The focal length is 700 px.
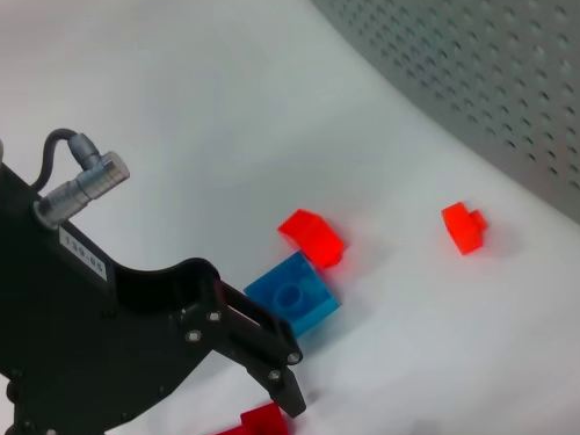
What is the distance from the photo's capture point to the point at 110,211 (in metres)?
0.396

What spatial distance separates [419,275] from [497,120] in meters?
0.075

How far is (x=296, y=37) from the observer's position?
0.413 metres

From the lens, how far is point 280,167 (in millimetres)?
365

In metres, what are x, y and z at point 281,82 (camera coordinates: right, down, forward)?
(-0.005, -0.076, 0.398)

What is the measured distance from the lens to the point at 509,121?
258mm

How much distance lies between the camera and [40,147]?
17.73 inches

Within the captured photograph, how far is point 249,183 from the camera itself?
0.367 metres

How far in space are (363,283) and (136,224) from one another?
0.139 m

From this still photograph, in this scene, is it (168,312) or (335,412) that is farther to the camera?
(335,412)

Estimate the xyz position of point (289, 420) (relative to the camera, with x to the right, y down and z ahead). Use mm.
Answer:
(0, 84, 291)

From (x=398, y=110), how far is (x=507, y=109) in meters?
0.104

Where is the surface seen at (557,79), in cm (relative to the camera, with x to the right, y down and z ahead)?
(8.1, -4.2, 21.3)

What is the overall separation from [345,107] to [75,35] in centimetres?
23.6

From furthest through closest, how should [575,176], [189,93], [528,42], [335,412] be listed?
1. [189,93]
2. [335,412]
3. [575,176]
4. [528,42]

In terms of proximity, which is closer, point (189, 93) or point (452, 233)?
point (452, 233)

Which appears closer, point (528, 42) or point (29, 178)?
point (528, 42)

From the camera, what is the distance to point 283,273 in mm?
317

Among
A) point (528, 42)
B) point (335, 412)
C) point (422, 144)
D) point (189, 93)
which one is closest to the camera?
point (528, 42)

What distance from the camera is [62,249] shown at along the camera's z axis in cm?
20.6

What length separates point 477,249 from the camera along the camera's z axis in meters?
0.299

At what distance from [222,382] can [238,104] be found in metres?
0.164

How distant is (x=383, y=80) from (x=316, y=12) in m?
0.078
